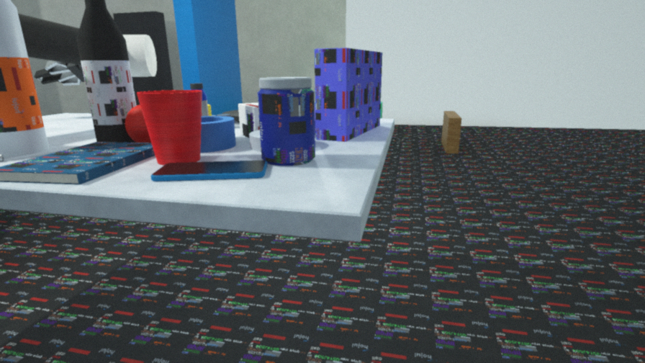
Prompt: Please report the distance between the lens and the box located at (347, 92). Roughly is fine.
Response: 26 inches, roughly.

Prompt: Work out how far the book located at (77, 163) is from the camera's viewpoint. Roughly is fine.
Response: It's about 19 inches away.

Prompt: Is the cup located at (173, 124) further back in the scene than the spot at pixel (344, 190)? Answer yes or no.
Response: Yes.

